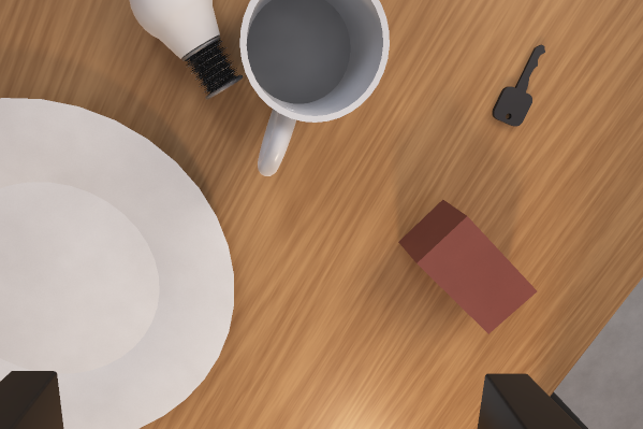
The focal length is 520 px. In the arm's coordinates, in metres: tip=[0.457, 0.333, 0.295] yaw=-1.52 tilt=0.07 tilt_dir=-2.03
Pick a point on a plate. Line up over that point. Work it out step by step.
Plate: pixel (83, 265)
Going straight down, the gripper lands at: (255, 181)
Gap right in the picture ≈ -0.114 m
Gap up in the picture ≈ -0.056 m
Picture right, in the arm's axes = (cos(yaw), sin(yaw)) = (cos(-1.52), sin(-1.52)) = (0.051, -0.999)
Picture up, in the arm's axes = (-sin(yaw), cos(yaw)) = (0.999, 0.051)
Move = gap right * picture right + gap up * picture up = -0.114 * (0.051, -0.999) + (-0.056) * (0.999, 0.051) = (-0.062, 0.111) m
New position = tip + move = (0.457, 0.333) + (-0.062, 0.111) = (0.395, 0.444) m
Distance to move = sqrt((-0.062)^2 + 0.111^2) = 0.127 m
Lined up before the move (within 0.02 m)? 0.127 >= 0.02, so no
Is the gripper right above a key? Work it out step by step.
Key: pixel (517, 95)
Going straight down, the gripper lands at: (255, 181)
Gap right in the picture ≈ 0.169 m
Gap up in the picture ≈ 0.057 m
Picture right, in the arm's axes = (cos(yaw), sin(yaw)) = (cos(-1.52), sin(-1.52)) = (0.051, -0.999)
Picture up, in the arm's axes = (-sin(yaw), cos(yaw)) = (0.999, 0.051)
Move = gap right * picture right + gap up * picture up = 0.169 * (0.051, -0.999) + 0.057 * (0.999, 0.051) = (0.066, -0.166) m
New position = tip + move = (0.457, 0.333) + (0.066, -0.166) = (0.523, 0.167) m
Distance to move = sqrt(0.066^2 + (-0.166)^2) = 0.179 m
Lined up (within 0.02 m)? 0.179 >= 0.02, so no
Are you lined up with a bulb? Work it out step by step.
Bulb: pixel (186, 29)
Going straight down, the gripper lands at: (255, 181)
Gap right in the picture ≈ -0.037 m
Gap up in the picture ≈ 0.089 m
Picture right, in the arm's axes = (cos(yaw), sin(yaw)) = (cos(-1.52), sin(-1.52)) = (0.051, -0.999)
Picture up, in the arm's axes = (-sin(yaw), cos(yaw)) = (0.999, 0.051)
Move = gap right * picture right + gap up * picture up = -0.037 * (0.051, -0.999) + 0.089 * (0.999, 0.051) = (0.087, 0.042) m
New position = tip + move = (0.457, 0.333) + (0.087, 0.042) = (0.544, 0.375) m
Distance to move = sqrt(0.087^2 + 0.042^2) = 0.097 m
Lined up (within 0.02 m)? 0.097 >= 0.02, so no
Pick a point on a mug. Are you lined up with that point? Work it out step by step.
Mug: pixel (311, 56)
Going straight down, the gripper lands at: (255, 181)
Gap right in the picture ≈ 0.034 m
Gap up in the picture ≈ 0.077 m
Picture right, in the arm's axes = (cos(yaw), sin(yaw)) = (cos(-1.52), sin(-1.52)) = (0.051, -0.999)
Picture up, in the arm's axes = (-sin(yaw), cos(yaw)) = (0.999, 0.051)
Move = gap right * picture right + gap up * picture up = 0.034 * (0.051, -0.999) + 0.077 * (0.999, 0.051) = (0.079, -0.030) m
New position = tip + move = (0.457, 0.333) + (0.079, -0.030) = (0.536, 0.303) m
Distance to move = sqrt(0.079^2 + (-0.030)^2) = 0.085 m
Lined up (within 0.02 m)? 0.085 >= 0.02, so no
